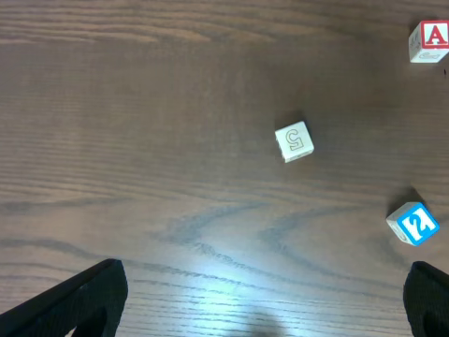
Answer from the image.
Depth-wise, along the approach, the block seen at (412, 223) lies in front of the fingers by 15.7 centimeters.
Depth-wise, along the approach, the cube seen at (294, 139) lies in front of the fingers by 20.5 centimeters.
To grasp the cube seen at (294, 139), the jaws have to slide right.
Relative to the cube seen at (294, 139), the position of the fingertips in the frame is lower.
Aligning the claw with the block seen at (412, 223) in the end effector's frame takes 13.9 centimeters right and 9.5 centimeters down.
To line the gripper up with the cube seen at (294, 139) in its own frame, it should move 3.1 centimeters right and 3.2 centimeters down.
